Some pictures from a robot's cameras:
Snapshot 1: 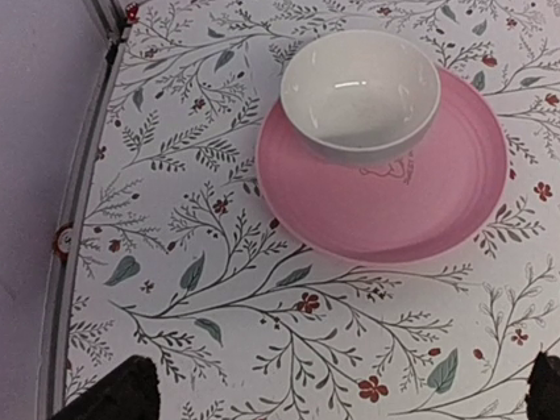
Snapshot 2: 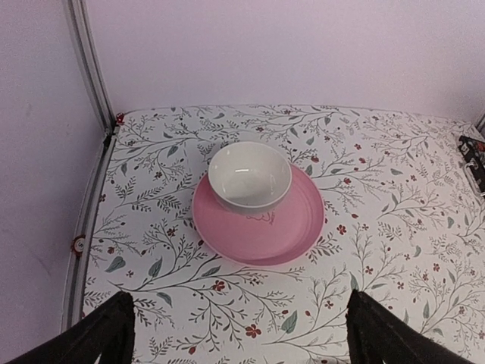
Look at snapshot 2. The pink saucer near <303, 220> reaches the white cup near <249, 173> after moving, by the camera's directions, 0.082 m to the left, 0.072 m up and 0.016 m forward.
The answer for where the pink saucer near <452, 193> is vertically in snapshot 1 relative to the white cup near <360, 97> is down.
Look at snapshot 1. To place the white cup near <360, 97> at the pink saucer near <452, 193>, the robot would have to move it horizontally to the right in the image.
